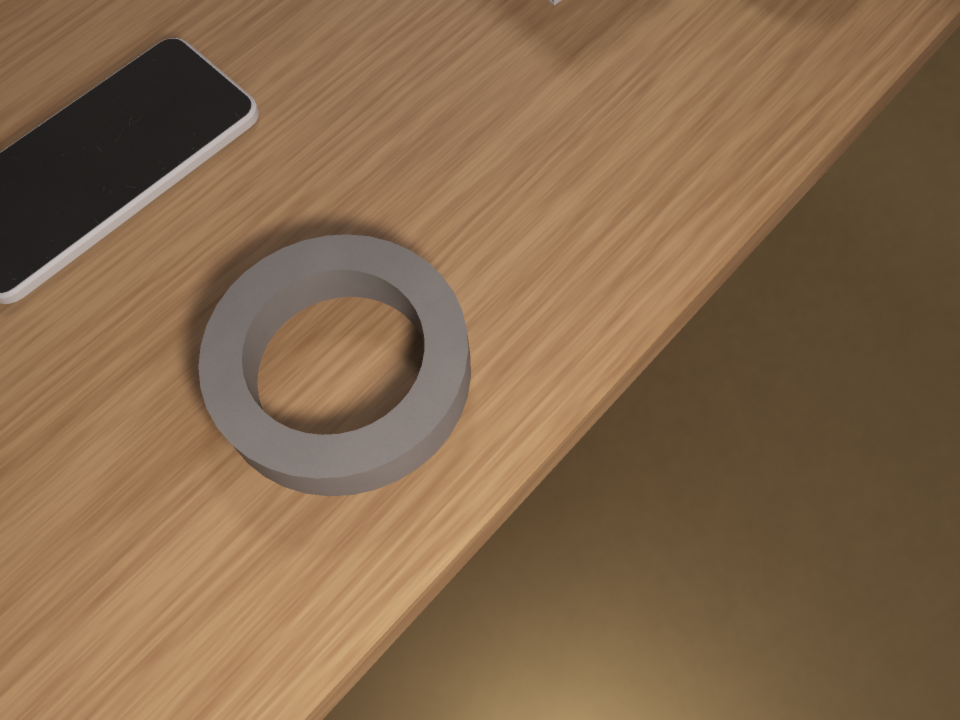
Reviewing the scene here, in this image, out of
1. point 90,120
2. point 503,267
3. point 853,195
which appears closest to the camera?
point 503,267

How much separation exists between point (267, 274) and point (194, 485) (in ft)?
0.310

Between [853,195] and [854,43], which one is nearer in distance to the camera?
[854,43]

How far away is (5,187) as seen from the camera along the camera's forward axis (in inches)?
17.00

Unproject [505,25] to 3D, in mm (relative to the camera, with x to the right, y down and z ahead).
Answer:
(14, -178, 474)

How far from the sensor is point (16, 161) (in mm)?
438

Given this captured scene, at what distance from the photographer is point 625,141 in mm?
438

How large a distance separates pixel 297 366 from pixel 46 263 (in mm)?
130

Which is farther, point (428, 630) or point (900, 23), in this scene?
point (428, 630)

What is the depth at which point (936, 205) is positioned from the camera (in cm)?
145.7

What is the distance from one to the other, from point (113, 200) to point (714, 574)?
1006 mm

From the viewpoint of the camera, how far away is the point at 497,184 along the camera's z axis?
43.0 cm

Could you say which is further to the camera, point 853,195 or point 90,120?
point 853,195

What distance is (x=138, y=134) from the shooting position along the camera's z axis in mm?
442

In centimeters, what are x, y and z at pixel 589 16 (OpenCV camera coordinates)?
(5.8, -18.3, 47.4)

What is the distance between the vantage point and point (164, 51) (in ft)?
1.527

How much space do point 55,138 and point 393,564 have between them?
0.276 m

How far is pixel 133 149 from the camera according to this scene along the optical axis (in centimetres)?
43.8

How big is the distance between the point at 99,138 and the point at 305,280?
147 millimetres

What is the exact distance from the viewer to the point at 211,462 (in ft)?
1.232

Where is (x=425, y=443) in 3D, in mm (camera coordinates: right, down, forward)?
(-22, 33, 356)

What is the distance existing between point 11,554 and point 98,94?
0.234 m

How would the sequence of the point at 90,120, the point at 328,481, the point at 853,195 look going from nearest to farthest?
1. the point at 328,481
2. the point at 90,120
3. the point at 853,195
